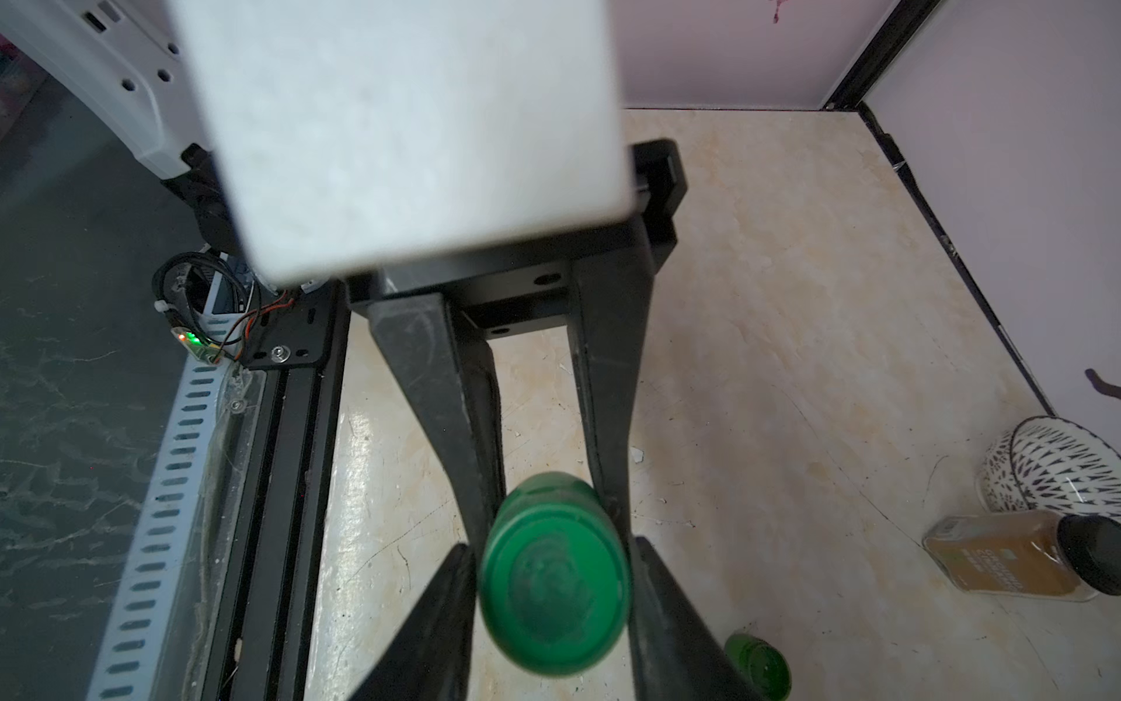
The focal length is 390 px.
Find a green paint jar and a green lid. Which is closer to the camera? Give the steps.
Green paint jar: at (761, 663), depth ≈ 27.0 cm
Green lid: at (554, 575), depth ≈ 8.2 cm
Compare the depths: 8.2 < 27.0
Closer to the camera: green lid
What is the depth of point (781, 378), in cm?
39.7
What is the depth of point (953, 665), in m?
0.305
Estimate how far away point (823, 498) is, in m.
0.350
